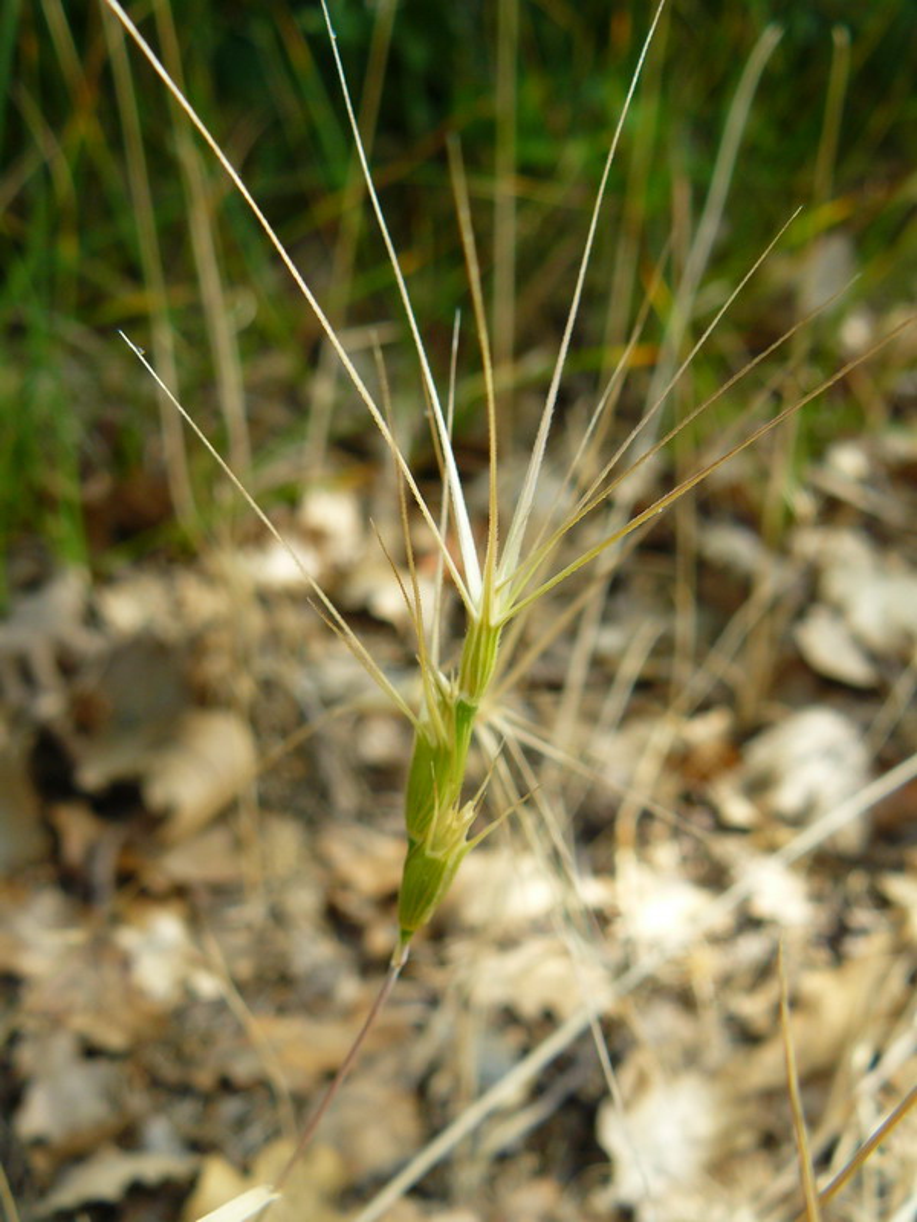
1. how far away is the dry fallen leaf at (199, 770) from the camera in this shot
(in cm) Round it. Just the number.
26
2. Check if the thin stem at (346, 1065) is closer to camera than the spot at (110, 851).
yes
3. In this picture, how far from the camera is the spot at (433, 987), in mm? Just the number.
245
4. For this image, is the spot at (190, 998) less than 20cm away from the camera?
no
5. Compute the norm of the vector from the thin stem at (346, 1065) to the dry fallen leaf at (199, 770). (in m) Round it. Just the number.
0.13
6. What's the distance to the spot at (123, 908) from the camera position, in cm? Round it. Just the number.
25
